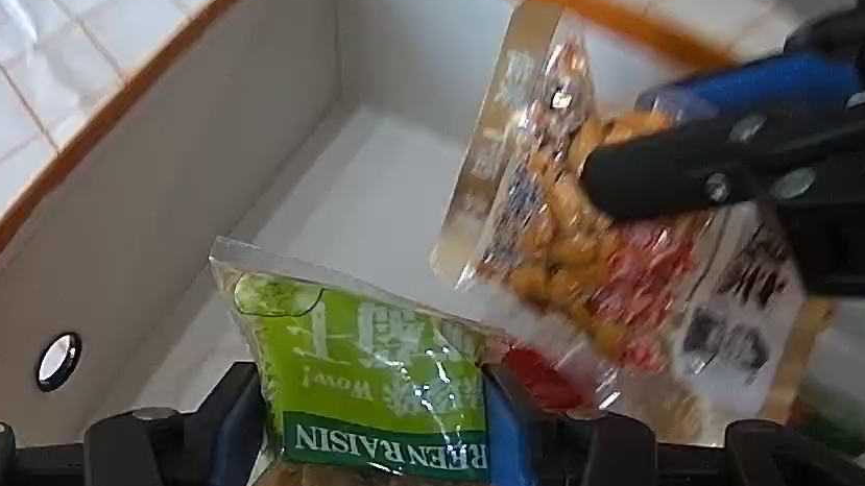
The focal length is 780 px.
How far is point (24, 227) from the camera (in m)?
0.190
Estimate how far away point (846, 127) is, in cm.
10.0
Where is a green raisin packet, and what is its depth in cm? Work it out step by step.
Position in the image: (371, 378)
Opposite edges: (336, 464), (361, 282)
Size in pixels = sqrt((361 - 336)**2 + (464 - 282)**2) = 184 px
Actual size ~ 3.2 cm
Distance from the camera = focal length * actual size / size in pixels = 780 * 3.2 / 184 = 13.6 cm
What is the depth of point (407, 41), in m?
0.317
